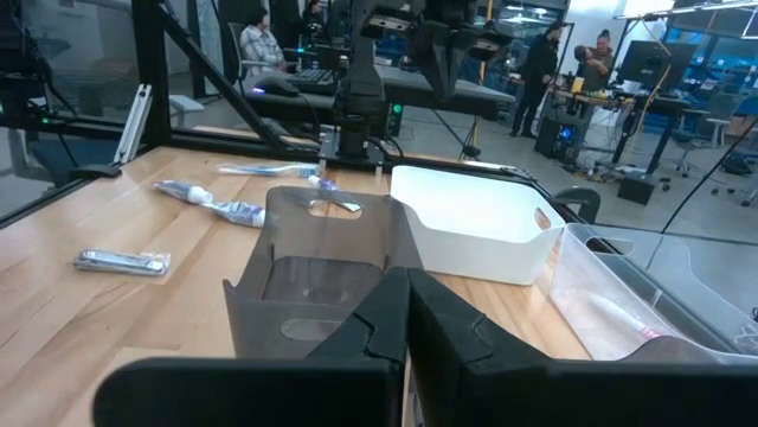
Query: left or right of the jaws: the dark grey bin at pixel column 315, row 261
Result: Left.
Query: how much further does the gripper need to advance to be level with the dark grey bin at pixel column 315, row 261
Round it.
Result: 29 centimetres.
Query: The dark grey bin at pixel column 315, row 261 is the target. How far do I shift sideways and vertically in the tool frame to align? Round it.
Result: Left 8 centimetres, then down 14 centimetres.
